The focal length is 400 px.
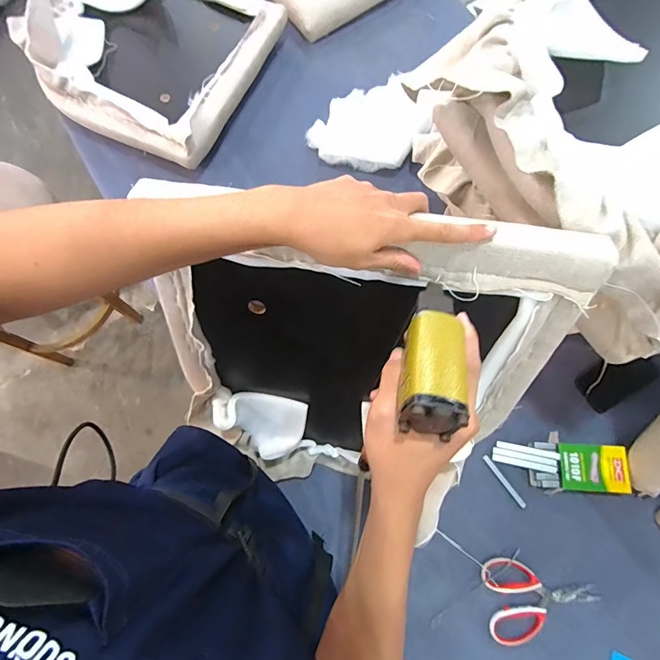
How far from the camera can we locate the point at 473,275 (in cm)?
38.2

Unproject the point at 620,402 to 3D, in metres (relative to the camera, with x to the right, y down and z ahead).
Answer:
(0.532, 0.134, 0.738)

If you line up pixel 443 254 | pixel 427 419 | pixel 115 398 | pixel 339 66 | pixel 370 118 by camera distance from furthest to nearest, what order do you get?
pixel 115 398 > pixel 339 66 > pixel 370 118 > pixel 443 254 > pixel 427 419

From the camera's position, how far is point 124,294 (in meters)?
1.565

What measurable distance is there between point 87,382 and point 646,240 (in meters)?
1.675

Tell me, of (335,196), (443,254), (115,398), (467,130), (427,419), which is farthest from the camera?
(115,398)

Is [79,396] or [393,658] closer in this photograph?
[393,658]

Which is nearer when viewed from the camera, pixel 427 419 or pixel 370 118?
pixel 427 419

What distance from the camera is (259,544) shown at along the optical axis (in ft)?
1.448

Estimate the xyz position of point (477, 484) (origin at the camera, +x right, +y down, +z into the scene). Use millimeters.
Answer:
(254, 267, 693)

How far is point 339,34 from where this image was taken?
972 millimetres

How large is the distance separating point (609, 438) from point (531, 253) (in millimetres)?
524

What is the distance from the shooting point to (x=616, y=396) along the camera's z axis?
2.384 feet

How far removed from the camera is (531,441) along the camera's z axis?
0.705 meters

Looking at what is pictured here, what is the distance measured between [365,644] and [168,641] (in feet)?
0.635

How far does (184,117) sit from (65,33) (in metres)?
0.373

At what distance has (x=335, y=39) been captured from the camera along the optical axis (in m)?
0.970

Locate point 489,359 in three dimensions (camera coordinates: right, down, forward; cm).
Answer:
(17.6, 3.2, 44.4)

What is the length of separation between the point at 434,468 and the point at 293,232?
21.9 cm

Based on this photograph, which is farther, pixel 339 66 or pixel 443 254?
pixel 339 66

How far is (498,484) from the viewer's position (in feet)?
2.276

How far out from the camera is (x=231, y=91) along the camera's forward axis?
855mm

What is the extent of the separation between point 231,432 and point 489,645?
1.695 feet
